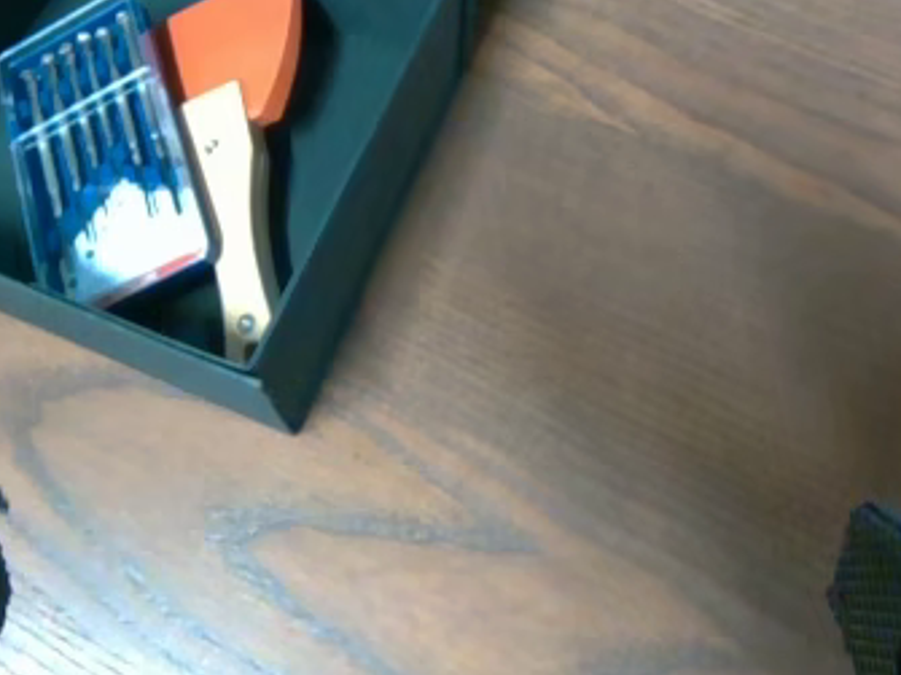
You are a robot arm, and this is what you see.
**Question:** How much should the hand move in the plane normal to the approach direction to point right at the orange scraper in centimetres?
**Answer:** Move 7.5 centimetres left and 0.6 centimetres up to align with the orange scraper.

**Question:** How far does the arm still need to advance before the fingertips are even with the orange scraper in centimetres?
**Answer:** 30.0 centimetres ahead.

